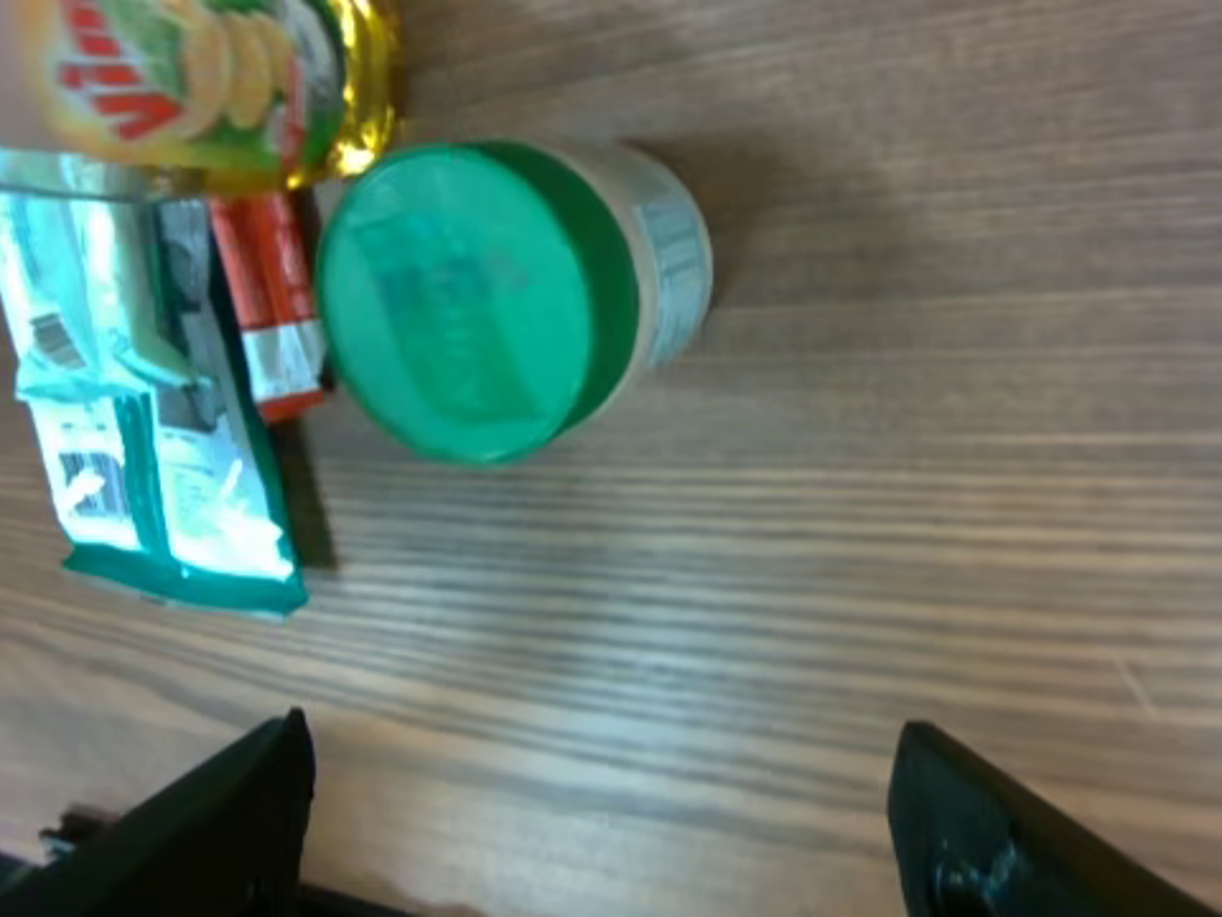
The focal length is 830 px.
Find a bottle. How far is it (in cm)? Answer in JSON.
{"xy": [136, 100], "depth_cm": 17.7}
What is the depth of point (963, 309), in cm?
20.5
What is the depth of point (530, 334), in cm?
16.1
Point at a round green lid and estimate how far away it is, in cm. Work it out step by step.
Pixel: (474, 276)
Edge pixels: (442, 145), (519, 454)
Span in the image = √((519 - 442)² + (454 - 145)²) = 318 px
Real span ≈ 6.2 cm
Depth = focal length · real span / span in the image = 830 · 6.2 / 318 = 16.2 cm
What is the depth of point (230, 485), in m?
0.313
